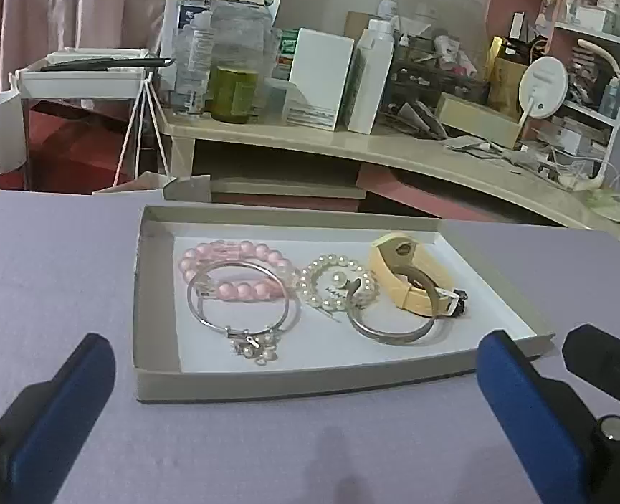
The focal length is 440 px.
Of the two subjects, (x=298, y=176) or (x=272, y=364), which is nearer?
(x=272, y=364)

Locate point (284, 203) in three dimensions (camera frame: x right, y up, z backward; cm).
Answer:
(-4.8, 9.0, -82.1)

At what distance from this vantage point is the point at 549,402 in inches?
2.90

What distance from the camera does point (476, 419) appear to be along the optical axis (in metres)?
0.25

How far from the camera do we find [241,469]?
0.20m

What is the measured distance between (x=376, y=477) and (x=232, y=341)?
0.12 metres

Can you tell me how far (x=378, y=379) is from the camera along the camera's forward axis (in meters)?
0.26

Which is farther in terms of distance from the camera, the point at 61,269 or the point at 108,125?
the point at 108,125

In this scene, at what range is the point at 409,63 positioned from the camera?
3.341 ft

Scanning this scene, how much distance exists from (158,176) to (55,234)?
0.37 meters

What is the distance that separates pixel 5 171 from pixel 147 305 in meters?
0.45

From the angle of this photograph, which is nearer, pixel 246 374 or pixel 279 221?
pixel 246 374

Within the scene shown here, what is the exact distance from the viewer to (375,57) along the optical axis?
2.637ft

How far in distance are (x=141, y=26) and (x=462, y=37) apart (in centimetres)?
88.5

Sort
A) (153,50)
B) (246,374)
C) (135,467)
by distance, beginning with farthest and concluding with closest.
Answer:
(153,50)
(246,374)
(135,467)

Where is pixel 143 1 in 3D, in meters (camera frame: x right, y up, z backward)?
(-0.386, 0.574, -0.849)

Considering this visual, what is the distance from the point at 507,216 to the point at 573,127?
0.44 metres

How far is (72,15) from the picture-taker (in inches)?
30.98

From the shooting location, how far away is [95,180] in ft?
2.11

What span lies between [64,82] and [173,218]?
1.237 feet

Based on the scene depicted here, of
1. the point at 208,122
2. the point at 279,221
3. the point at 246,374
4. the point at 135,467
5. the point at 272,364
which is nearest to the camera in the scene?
the point at 135,467

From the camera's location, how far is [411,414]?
9.79 inches

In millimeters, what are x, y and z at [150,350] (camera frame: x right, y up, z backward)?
(-95, -60, -248)
